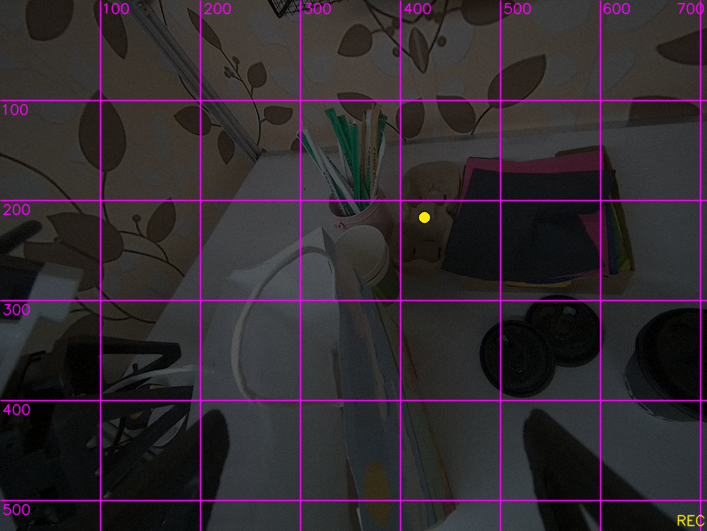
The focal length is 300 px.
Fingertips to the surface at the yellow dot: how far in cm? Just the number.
42.6
